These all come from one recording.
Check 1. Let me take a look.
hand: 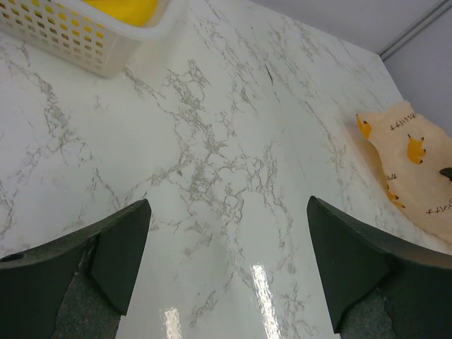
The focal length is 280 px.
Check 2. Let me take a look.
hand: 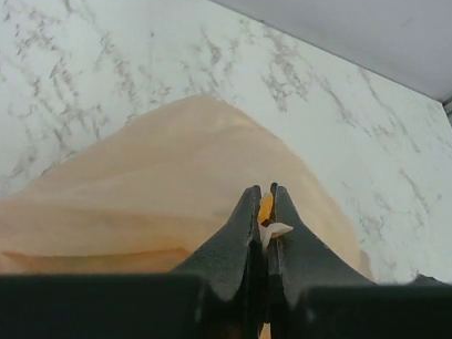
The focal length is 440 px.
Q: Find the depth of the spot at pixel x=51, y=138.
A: 32.4 centimeters.
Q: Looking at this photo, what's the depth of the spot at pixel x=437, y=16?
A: It's about 56.8 centimeters away.
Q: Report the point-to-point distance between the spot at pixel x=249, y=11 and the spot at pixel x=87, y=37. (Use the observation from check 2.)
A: Around 23.7 centimeters, point to point.
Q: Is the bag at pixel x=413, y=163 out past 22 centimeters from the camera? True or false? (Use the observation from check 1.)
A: true
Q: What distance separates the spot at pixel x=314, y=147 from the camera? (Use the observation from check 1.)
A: Somewhere near 46.7 centimeters.
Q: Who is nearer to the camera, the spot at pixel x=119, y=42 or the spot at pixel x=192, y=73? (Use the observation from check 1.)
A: That's the spot at pixel x=119, y=42.
